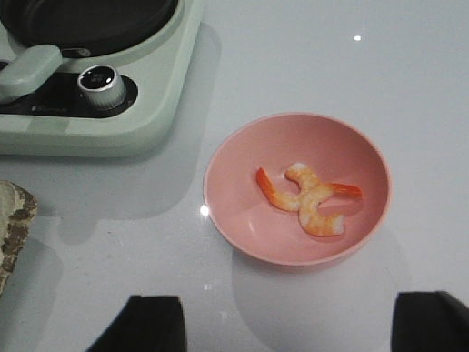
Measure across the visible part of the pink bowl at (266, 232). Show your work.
Physical size ≈ 13.0 cm
Edges: (204, 189), (390, 189)
Apparent size = 390 − 204 = 186 px
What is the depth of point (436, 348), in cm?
9.0
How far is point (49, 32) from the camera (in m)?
0.41
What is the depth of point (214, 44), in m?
0.50
